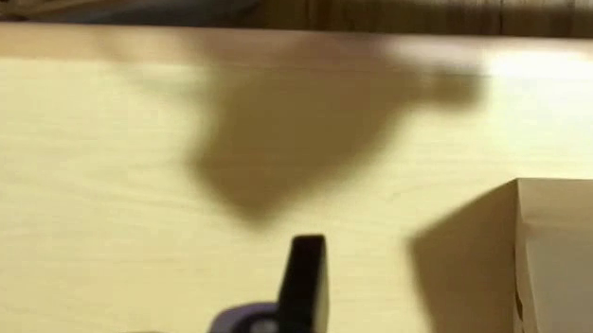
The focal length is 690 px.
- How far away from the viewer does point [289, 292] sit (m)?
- 0.13 meters, roughly.
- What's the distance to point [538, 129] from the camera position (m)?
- Depth: 0.52 meters.
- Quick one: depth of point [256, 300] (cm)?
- Close to 64 centimeters.
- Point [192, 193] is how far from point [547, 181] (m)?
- About 0.30 meters, straight-line.
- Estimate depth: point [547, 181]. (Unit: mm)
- 526 millimeters or so.
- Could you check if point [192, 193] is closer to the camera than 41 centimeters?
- no
